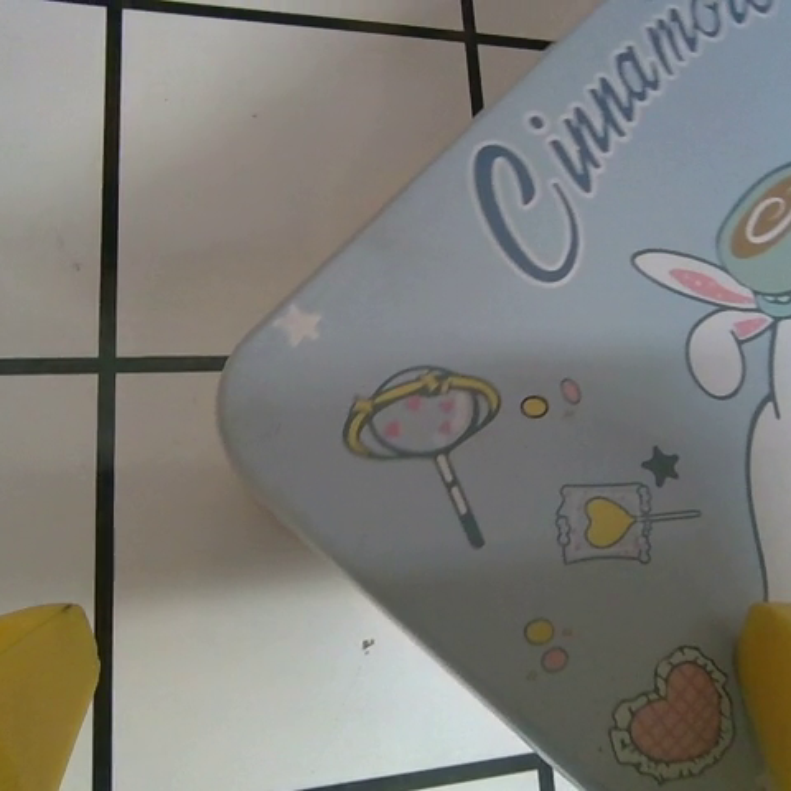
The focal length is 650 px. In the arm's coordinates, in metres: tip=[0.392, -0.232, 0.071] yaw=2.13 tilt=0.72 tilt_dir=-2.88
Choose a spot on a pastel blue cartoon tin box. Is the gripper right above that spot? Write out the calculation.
Pastel blue cartoon tin box: pixel (600, 399)
Where the gripper would land: (415, 636)
Offset right in the image: about 0.025 m
Offset up in the image: about 0.034 m
Image right, in the arm's axes = (cos(yaw), sin(yaw)) = (cos(2.13), sin(2.13)) = (-0.531, 0.848)
Image up, in the arm's axes = (-sin(yaw), cos(yaw)) = (-0.848, -0.531)
Move = offset right * image right + offset up * image up = 0.025 * (-0.531, 0.848) + 0.034 * (-0.848, -0.531) = (-0.042, 0.003) m
Target = tip + move = (0.392, -0.232) + (-0.042, 0.003) = (0.350, -0.229) m
Length of the move = sqrt((-0.042)^2 + 0.003^2) = 0.042 m
Lined up (within 0.02 m)? 0.042 >= 0.02, so no
